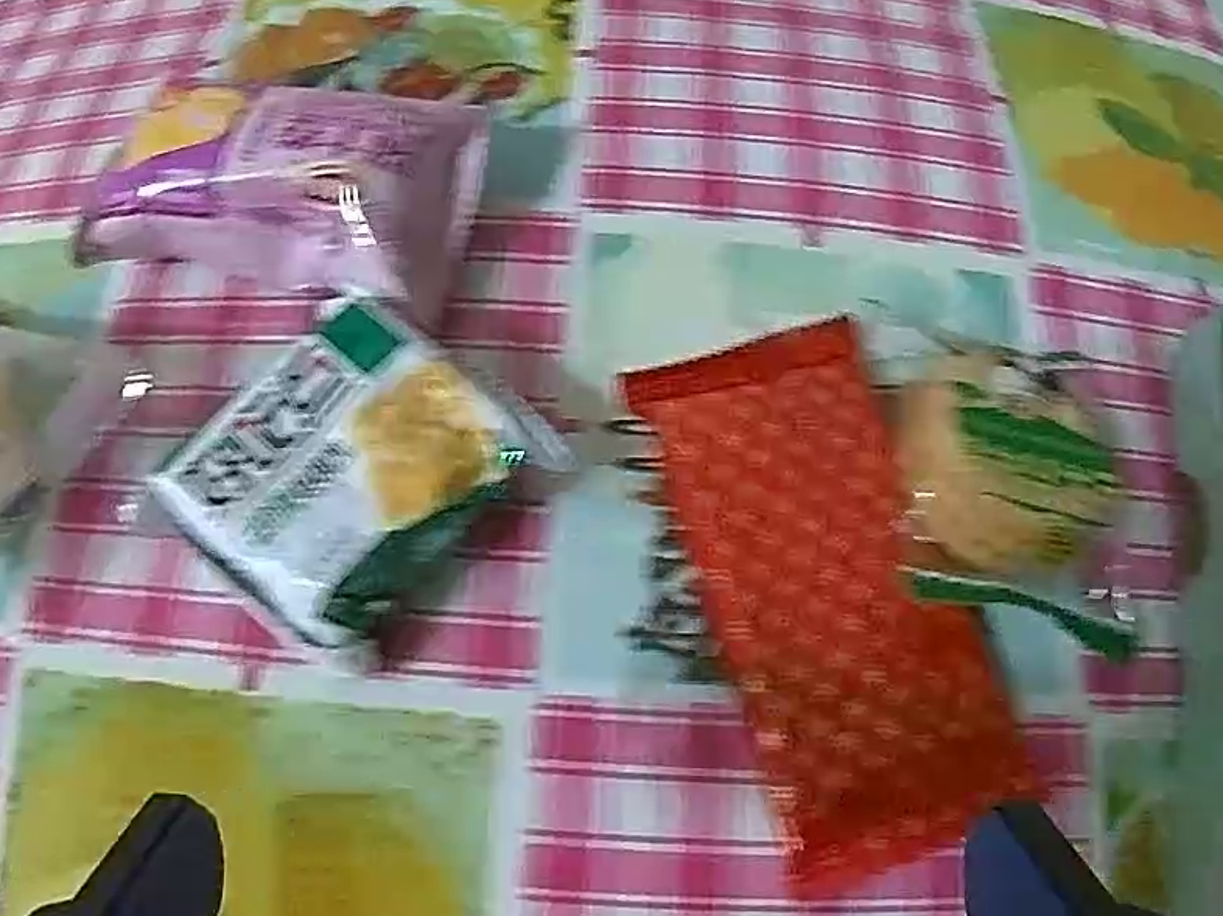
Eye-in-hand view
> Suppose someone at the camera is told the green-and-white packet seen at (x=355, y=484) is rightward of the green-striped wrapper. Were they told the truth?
no
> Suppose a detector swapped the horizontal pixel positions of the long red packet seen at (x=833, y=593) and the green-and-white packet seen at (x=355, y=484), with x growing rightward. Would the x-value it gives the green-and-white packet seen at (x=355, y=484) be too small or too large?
too large
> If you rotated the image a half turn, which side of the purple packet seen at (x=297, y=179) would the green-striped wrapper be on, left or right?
left
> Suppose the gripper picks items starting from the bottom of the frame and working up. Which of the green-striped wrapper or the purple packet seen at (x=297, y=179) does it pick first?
the green-striped wrapper
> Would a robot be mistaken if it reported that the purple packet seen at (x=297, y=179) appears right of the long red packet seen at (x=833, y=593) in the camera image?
yes
